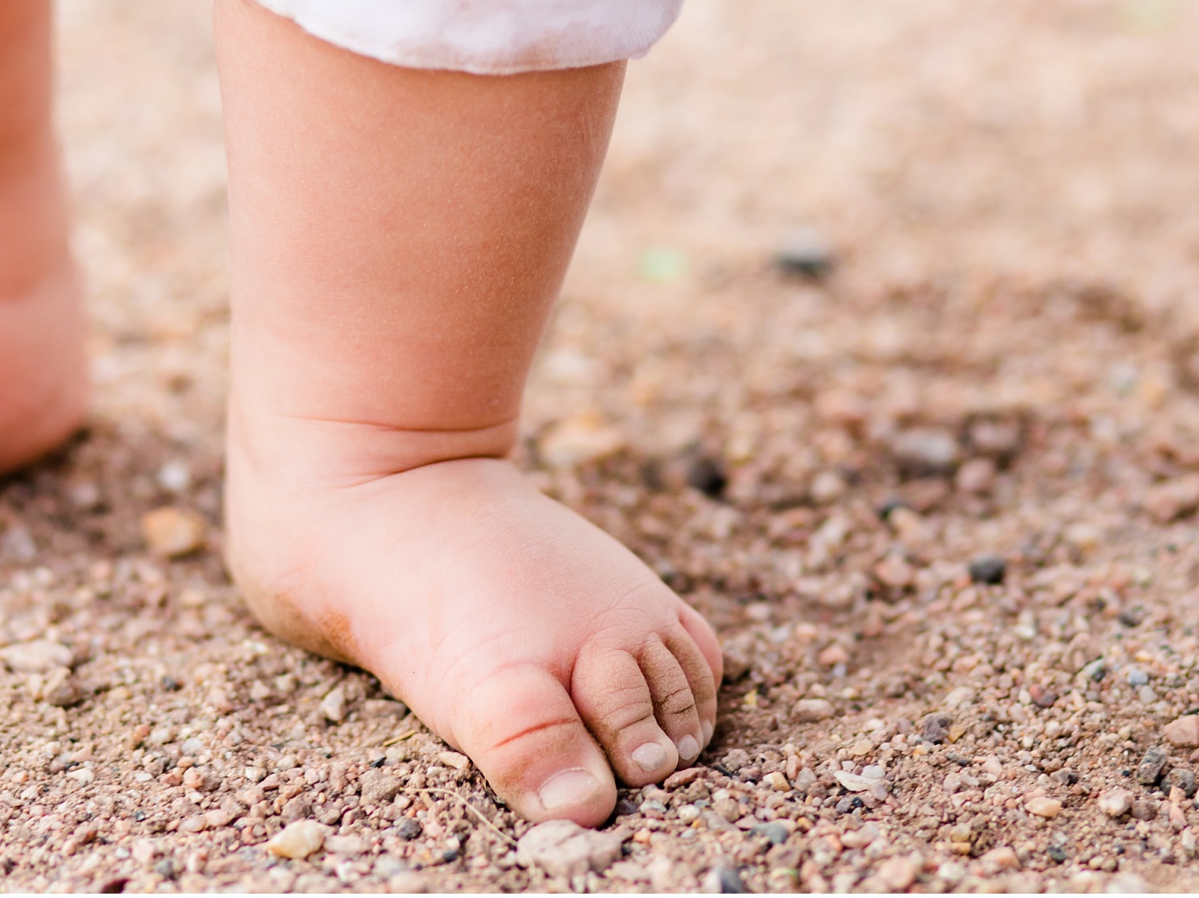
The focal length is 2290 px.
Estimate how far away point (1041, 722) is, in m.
0.461
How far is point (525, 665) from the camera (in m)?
0.441
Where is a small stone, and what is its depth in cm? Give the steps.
Position in the image: (568, 849)
Endpoints: (516, 849), (619, 849)
Size in pixels = 619 - 516 = 103 px
Physical size: about 1.9 cm
Distance from the camera = focal length * physical size / size in pixels = 2290 * 1.9 / 103 = 42.2 cm
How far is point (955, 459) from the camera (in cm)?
58.4
